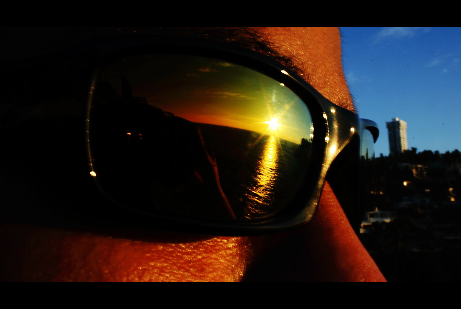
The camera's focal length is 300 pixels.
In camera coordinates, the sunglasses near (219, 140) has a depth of 77 millimetres.
